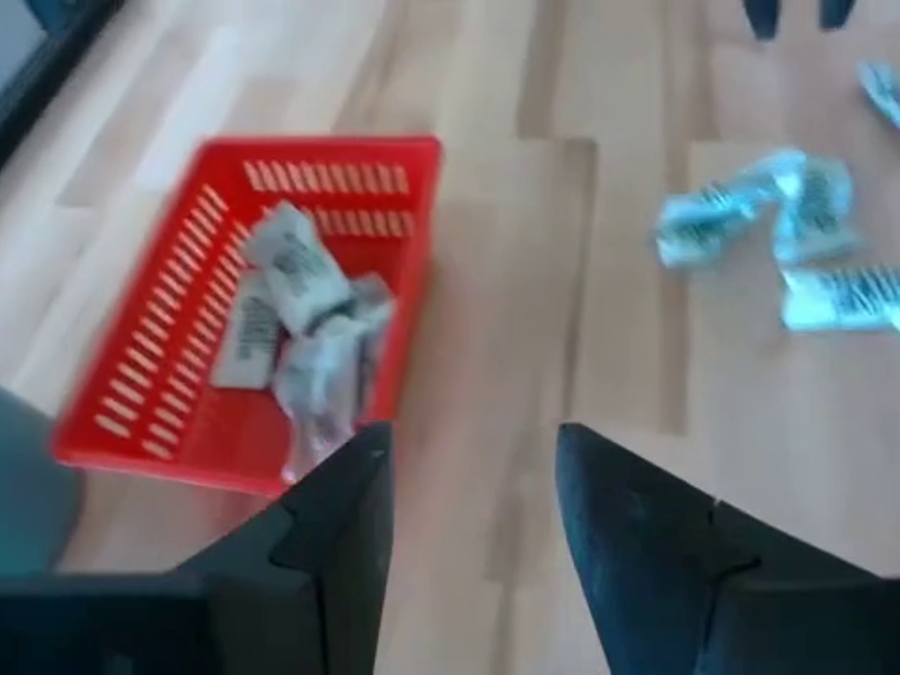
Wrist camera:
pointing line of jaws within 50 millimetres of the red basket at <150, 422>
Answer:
No
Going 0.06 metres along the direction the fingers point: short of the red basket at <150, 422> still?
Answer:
Yes
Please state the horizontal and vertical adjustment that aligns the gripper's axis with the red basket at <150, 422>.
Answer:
Left 118 millimetres, down 56 millimetres
